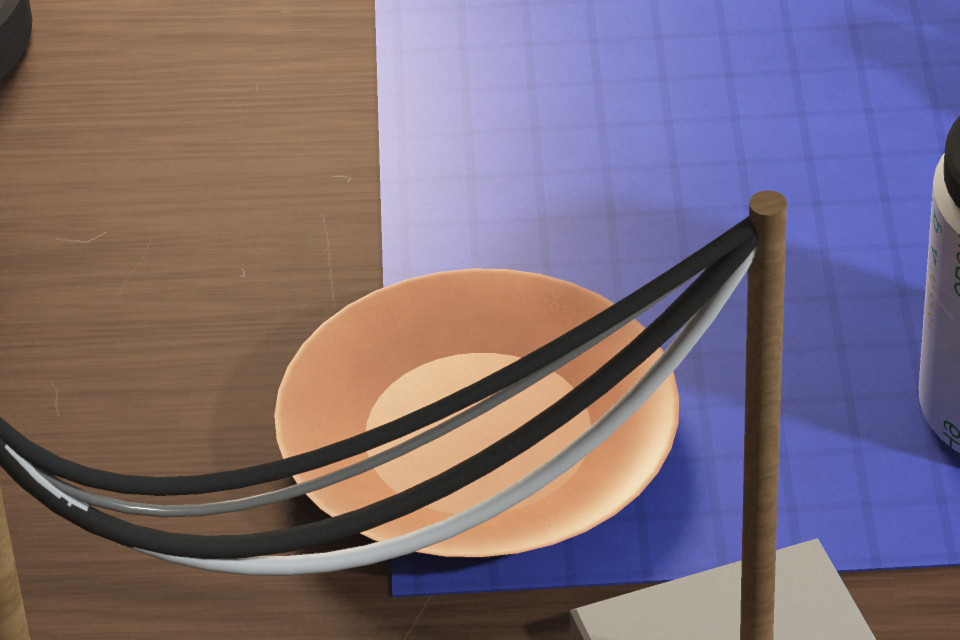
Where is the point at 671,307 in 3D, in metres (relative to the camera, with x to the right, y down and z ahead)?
(0.063, -0.004, 1.138)

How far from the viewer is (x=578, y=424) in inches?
55.25

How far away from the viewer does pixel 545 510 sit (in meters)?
1.36

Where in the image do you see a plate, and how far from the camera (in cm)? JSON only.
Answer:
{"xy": [444, 354], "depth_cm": 143.5}

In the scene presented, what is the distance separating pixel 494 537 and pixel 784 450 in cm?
13.1

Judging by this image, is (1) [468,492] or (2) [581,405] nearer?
(2) [581,405]

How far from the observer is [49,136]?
155.4cm

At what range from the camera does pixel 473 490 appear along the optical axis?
4.524 ft

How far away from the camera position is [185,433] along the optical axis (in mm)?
1416

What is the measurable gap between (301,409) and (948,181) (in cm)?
28.0

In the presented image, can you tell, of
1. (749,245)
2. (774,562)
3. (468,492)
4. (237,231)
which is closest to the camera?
(749,245)

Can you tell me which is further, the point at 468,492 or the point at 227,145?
the point at 227,145

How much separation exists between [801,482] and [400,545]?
0.870 feet

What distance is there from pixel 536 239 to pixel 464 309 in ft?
0.21

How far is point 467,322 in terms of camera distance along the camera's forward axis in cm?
144.0

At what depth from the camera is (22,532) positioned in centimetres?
137.9

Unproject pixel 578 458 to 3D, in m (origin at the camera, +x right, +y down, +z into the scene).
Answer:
(0.033, 0.047, 1.166)

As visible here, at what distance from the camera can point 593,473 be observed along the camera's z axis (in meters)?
1.38
